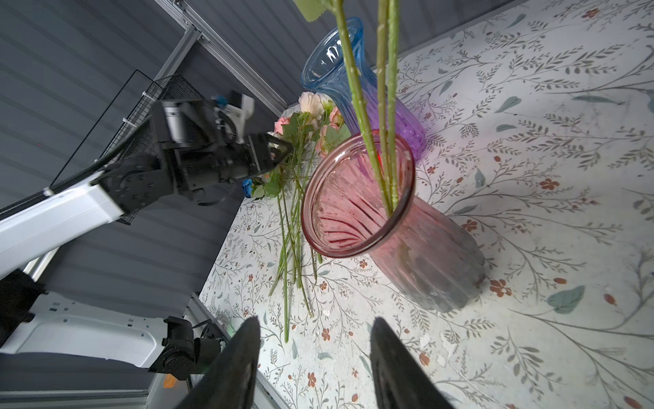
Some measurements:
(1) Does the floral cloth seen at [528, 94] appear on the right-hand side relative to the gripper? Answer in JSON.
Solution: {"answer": true}
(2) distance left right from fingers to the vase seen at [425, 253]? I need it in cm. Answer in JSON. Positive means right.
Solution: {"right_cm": 9.8}
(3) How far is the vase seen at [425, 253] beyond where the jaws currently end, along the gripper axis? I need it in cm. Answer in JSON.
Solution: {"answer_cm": 9.5}
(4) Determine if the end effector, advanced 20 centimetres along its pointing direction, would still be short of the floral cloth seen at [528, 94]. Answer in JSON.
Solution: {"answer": true}
